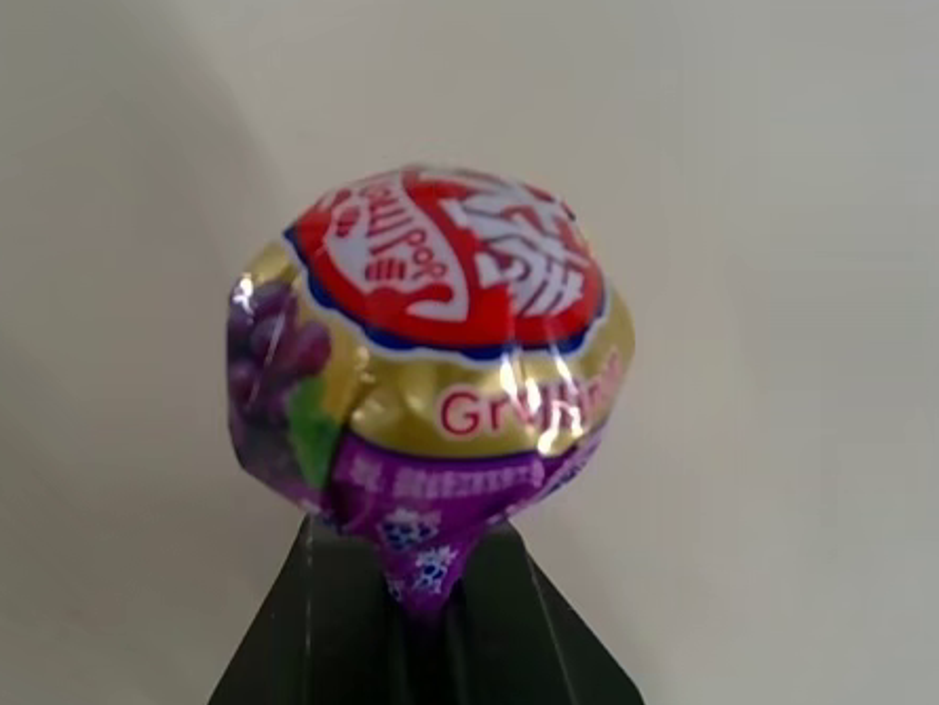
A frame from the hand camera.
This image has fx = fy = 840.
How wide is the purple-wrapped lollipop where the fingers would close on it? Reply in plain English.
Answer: The real-world width of the purple-wrapped lollipop is close to 1.3 inches.
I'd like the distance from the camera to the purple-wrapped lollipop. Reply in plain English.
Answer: In this image, the depth of the purple-wrapped lollipop is roughly 2.4 inches.
